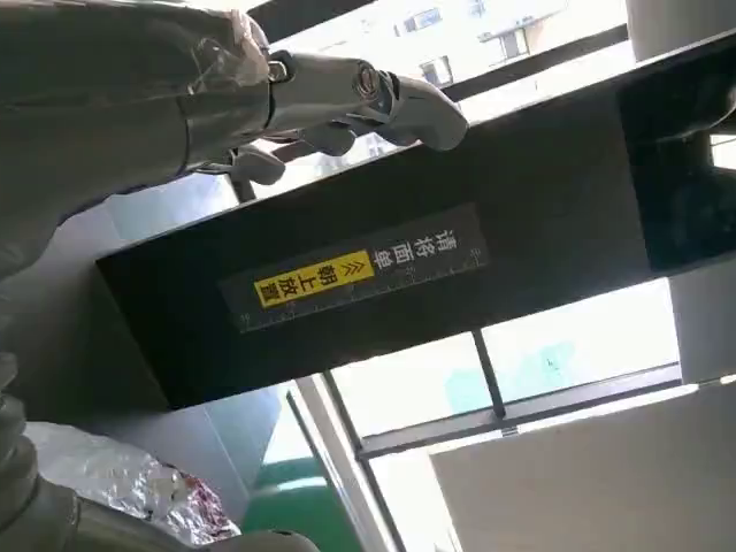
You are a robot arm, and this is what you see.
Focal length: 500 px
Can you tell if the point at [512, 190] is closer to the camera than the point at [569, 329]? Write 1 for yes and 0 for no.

1

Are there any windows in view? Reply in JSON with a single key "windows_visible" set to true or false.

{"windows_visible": true}

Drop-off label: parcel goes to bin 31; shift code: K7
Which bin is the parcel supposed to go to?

The parcel is supposed to go to bin 31.

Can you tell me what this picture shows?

Grey robotic hands are seen near a long dark panel bearing a strip of Chinese text, with bright windows behind it and a shiny crinkled plastic package at the lower left.

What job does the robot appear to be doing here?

It appears to be handling packages at a station whose sign asks for the shipping label to be placed face up.

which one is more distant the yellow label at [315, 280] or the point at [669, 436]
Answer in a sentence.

Of the pair the yellow label at [315, 280] and the point at [669, 436], the one farther out is the point at [669, 436].

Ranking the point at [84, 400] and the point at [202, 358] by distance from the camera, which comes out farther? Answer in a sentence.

Of the point at [84, 400] and the point at [202, 358], the one with the larger depth is the point at [202, 358].

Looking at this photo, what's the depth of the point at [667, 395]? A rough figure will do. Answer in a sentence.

Measured from the camera, the point at [667, 395] is 232 cm away.

